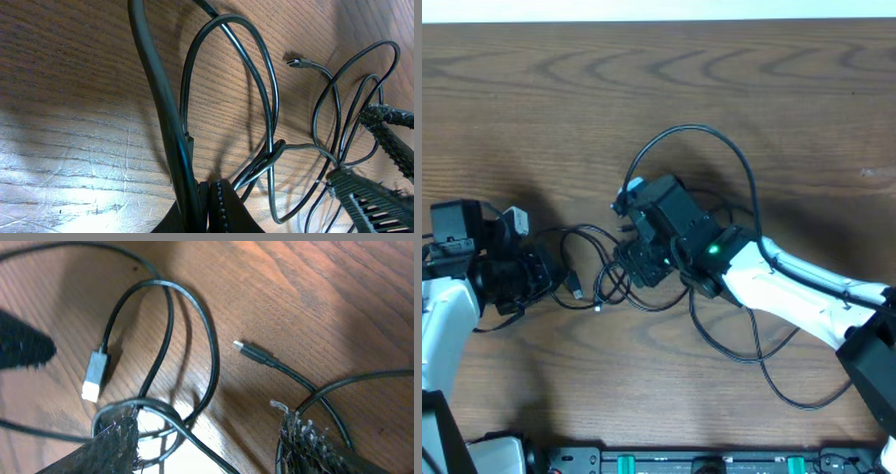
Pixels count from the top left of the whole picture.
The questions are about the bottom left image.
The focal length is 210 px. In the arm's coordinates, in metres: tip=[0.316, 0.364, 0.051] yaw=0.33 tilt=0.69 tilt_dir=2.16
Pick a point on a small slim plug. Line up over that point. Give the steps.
Small slim plug: at (249, 352)
Going straight down, the gripper lands at: (220, 424)
Error right in the picture ~ 0.021 m
Error up in the picture ~ 0.050 m
Picture right, in the arm's axes = (cos(yaw), sin(yaw)) = (cos(0.33), sin(0.33)) = (0.946, 0.324)
Picture up, in the arm's axes = (-sin(yaw), cos(yaw)) = (-0.324, 0.946)
Move = error right * picture right + error up * picture up = 0.021 * (0.946, 0.324) + 0.050 * (-0.324, 0.946) = (0.004, 0.054) m
Goal = tip + move = (0.316, 0.364) + (0.004, 0.054) = (0.320, 0.418) m
Distance to move = sqrt(0.004**2 + 0.054**2) = 0.054 m
Lined up to begin with (within 0.02 m)? 0.054 >= 0.02, so no
